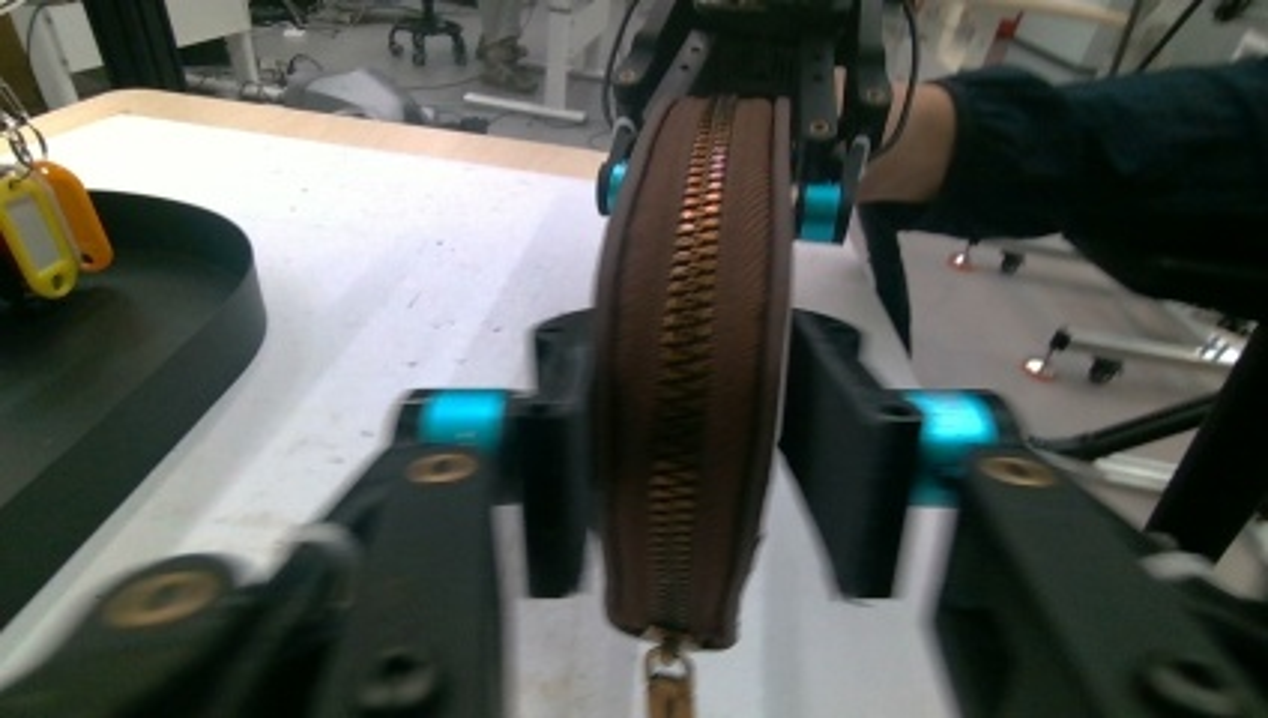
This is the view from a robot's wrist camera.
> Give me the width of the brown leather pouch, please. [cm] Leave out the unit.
2.5
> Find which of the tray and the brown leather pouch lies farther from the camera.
tray
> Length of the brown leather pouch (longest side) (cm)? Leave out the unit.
8.7
